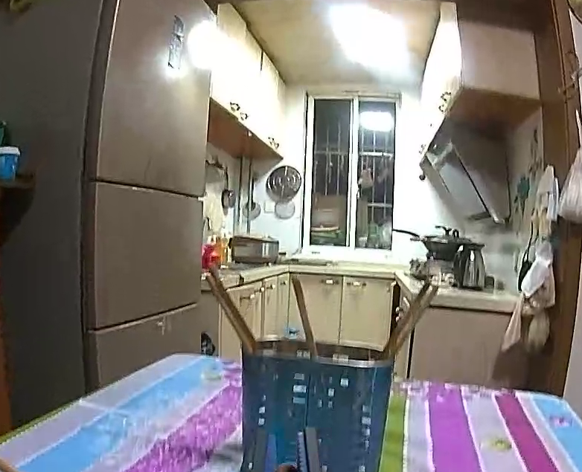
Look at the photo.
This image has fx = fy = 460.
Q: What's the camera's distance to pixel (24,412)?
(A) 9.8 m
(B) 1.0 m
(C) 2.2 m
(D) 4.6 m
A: B
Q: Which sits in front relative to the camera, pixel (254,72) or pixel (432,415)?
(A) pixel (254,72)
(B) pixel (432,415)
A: B
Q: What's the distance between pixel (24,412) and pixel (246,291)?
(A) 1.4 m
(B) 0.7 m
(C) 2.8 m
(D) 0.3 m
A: A
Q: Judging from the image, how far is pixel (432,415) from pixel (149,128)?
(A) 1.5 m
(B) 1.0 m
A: B
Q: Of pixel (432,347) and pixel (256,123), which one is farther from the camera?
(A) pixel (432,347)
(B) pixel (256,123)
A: B
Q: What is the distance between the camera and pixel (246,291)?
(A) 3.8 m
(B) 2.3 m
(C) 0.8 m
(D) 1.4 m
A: B
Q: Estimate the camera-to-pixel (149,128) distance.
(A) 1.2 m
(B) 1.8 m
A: A
